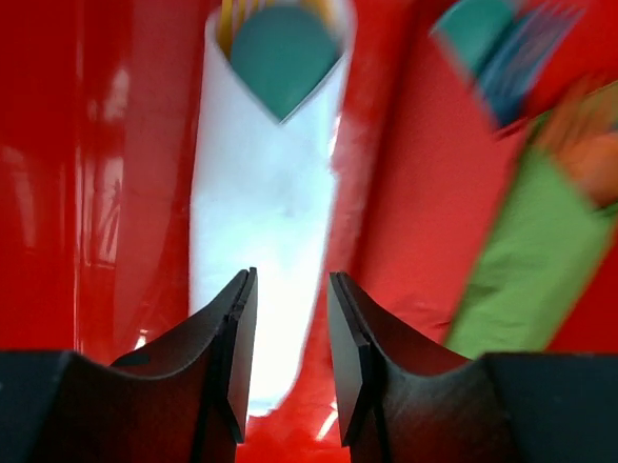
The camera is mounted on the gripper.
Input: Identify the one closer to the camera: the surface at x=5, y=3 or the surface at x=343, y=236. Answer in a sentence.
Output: Weighing the surface at x=5, y=3 against the surface at x=343, y=236 for camera distance, the nearer is the surface at x=5, y=3.
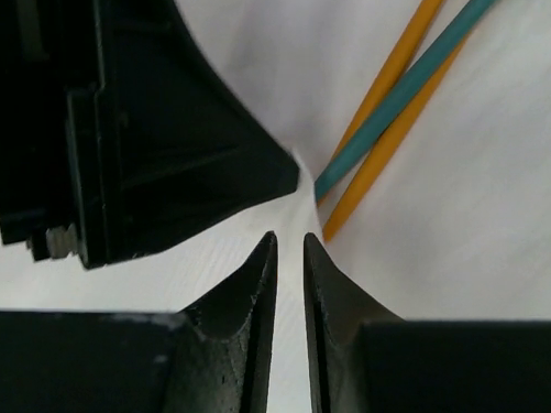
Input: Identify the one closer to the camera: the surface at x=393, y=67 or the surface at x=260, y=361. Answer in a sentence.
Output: Weighing the surface at x=393, y=67 against the surface at x=260, y=361 for camera distance, the nearer is the surface at x=260, y=361.
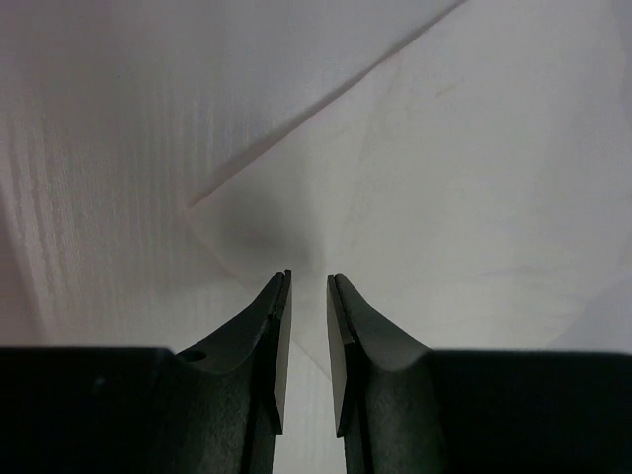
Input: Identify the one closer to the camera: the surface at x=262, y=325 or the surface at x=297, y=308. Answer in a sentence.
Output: Weighing the surface at x=262, y=325 against the surface at x=297, y=308 for camera distance, the nearer is the surface at x=262, y=325.
